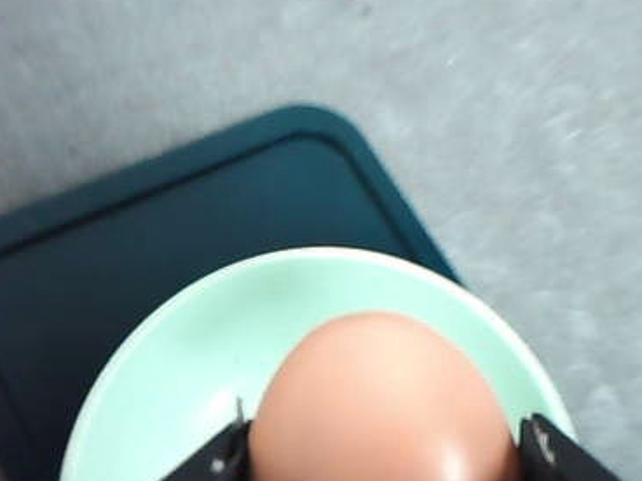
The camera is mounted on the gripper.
(1) please estimate depth for the spot at pixel 157,47
[cm] Answer in JSON.
Solution: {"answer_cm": 33.5}
(2) Who's farther from the camera here, the spot at pixel 402,361 or the spot at pixel 93,361? Answer in JSON.
Solution: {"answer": "spot at pixel 93,361"}
(3) Checking: how far is the spot at pixel 567,372 from my camera right now in cm? Answer in JSON.
Solution: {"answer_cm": 30.0}
(4) Estimate how far from the lens the spot at pixel 552,101 is. [cm] Answer in JSON.
Solution: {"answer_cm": 35.5}
(5) Depth reading at the spot at pixel 295,239 in cm? Answer in JSON.
Solution: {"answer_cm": 30.3}
